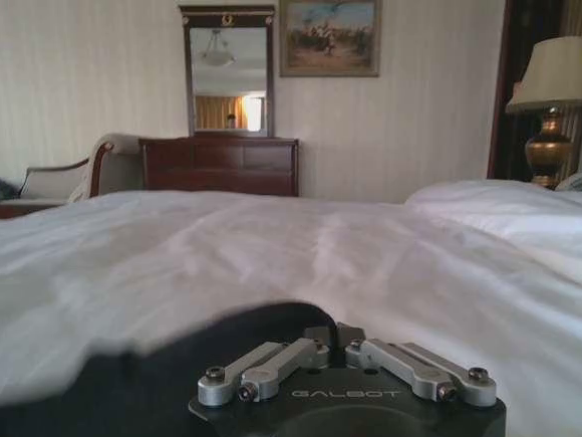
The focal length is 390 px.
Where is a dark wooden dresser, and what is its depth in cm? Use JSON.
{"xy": [199, 163], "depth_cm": 285.0}
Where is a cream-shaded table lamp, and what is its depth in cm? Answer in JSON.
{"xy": [560, 80], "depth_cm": 183.4}
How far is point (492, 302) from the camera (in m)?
0.425
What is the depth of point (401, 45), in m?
3.080
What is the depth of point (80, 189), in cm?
280.7
